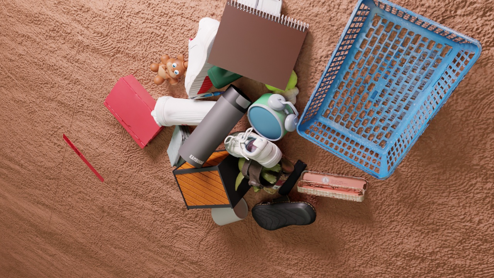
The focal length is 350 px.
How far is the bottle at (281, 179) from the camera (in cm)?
105.6
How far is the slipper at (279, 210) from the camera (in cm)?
108.9
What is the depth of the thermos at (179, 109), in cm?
108.9
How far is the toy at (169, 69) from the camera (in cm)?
106.6
